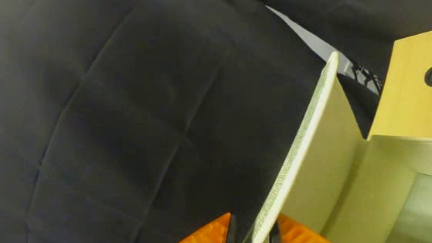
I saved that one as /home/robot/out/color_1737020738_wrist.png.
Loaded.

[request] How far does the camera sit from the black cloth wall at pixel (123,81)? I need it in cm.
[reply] 69.4 centimeters.
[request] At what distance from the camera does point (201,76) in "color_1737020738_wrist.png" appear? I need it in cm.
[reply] 75.6 centimeters.
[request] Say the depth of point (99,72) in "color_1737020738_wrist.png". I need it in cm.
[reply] 67.4 centimeters.
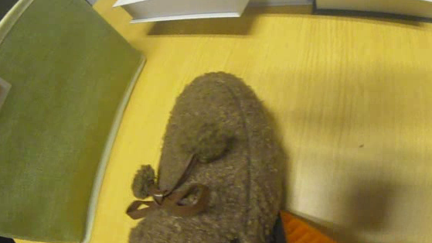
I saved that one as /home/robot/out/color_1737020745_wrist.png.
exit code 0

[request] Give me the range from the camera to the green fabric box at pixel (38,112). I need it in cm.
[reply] 18.2 centimeters.
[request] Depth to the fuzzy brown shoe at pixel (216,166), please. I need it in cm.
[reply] 13.2 centimeters.
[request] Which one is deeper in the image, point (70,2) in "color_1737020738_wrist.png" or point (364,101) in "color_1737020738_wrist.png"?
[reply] Point (364,101) in "color_1737020738_wrist.png".
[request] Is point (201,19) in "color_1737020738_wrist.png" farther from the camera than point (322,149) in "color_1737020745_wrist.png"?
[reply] Yes.
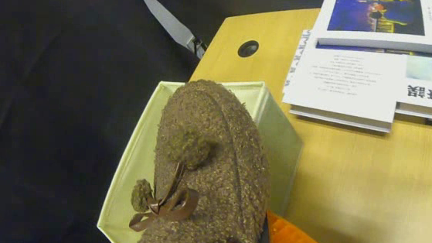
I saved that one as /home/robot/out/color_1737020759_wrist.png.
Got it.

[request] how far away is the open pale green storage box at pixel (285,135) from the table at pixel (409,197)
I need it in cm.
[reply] 20.4 centimeters.
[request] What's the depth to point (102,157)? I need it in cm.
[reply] 88.2 centimeters.
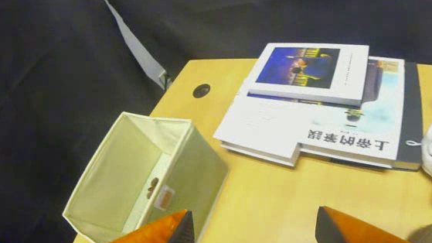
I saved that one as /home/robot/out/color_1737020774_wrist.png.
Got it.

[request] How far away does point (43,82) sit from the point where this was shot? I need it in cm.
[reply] 77.3 centimeters.
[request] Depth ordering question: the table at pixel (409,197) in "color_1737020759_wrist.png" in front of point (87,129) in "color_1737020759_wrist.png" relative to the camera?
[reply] Yes.
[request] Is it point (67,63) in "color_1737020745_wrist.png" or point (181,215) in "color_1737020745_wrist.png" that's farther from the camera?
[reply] Point (67,63) in "color_1737020745_wrist.png".
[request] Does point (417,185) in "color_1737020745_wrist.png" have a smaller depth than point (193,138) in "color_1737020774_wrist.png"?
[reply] Yes.
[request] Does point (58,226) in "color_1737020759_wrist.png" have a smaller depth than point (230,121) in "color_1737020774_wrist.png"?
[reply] No.
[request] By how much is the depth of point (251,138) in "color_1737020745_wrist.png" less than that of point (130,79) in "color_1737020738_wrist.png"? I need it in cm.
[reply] 56.3 centimeters.
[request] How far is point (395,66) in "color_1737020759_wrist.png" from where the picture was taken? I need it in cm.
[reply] 28.7 centimeters.
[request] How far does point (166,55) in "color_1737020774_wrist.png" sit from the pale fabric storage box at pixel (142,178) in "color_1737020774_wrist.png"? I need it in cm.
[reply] 62.0 centimeters.
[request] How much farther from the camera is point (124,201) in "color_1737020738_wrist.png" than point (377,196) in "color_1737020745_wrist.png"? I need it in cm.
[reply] 57.4 centimeters.
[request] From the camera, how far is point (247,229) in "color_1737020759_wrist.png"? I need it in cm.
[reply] 10.6 centimeters.
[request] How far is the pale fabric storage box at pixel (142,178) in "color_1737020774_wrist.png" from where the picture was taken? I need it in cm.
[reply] 57.3 centimeters.
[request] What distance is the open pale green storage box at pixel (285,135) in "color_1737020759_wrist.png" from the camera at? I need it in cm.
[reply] 32.0 centimeters.
